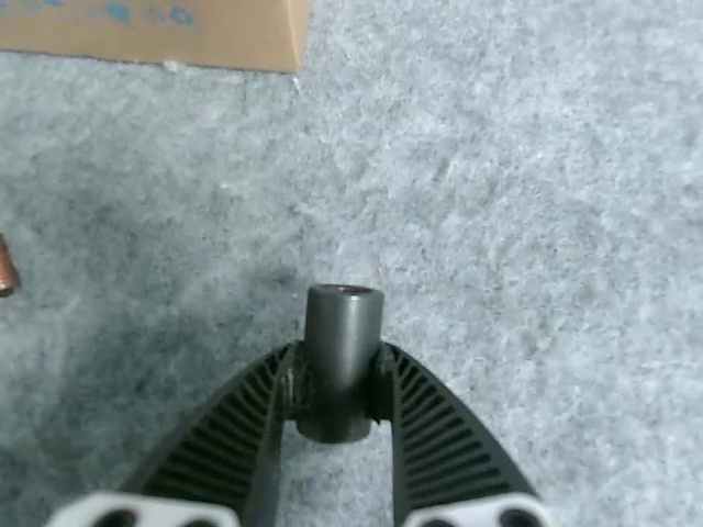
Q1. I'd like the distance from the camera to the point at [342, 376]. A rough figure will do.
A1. Estimated at 12 centimeters.

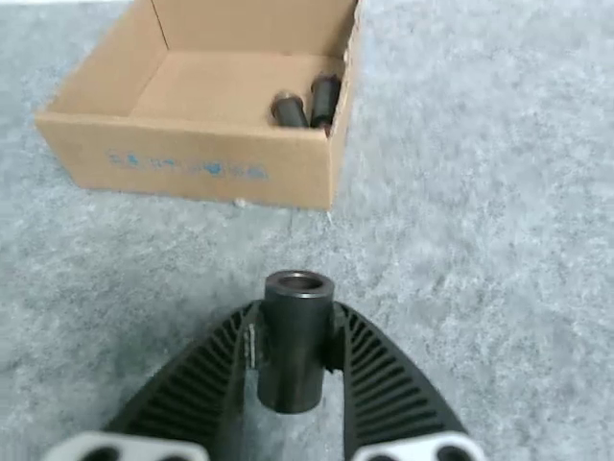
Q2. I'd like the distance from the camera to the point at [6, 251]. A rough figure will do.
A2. Estimated at 23 centimeters.

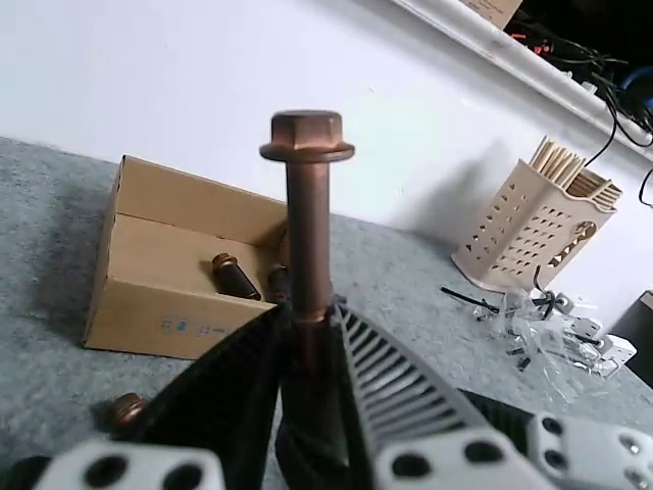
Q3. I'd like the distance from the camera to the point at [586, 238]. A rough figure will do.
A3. Estimated at 62 centimeters.

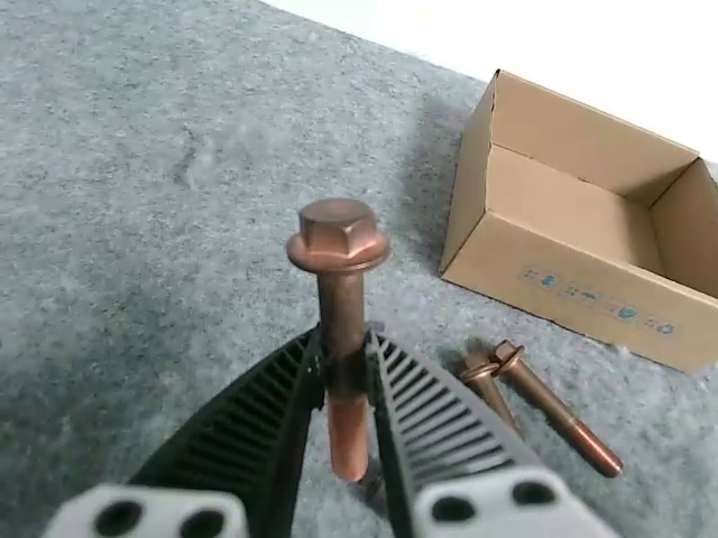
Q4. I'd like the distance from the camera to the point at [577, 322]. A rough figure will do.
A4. Estimated at 26 centimeters.

